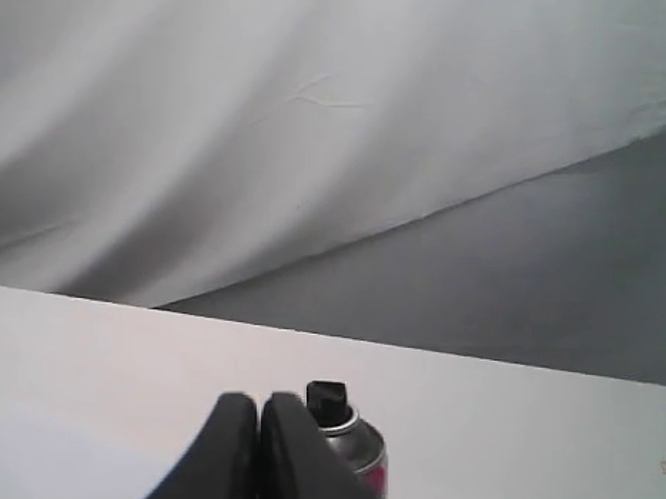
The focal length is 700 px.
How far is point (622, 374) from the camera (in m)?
0.96
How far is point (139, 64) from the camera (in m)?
1.00
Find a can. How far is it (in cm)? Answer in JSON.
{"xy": [352, 436], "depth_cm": 33.8}
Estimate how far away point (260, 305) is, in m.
1.11
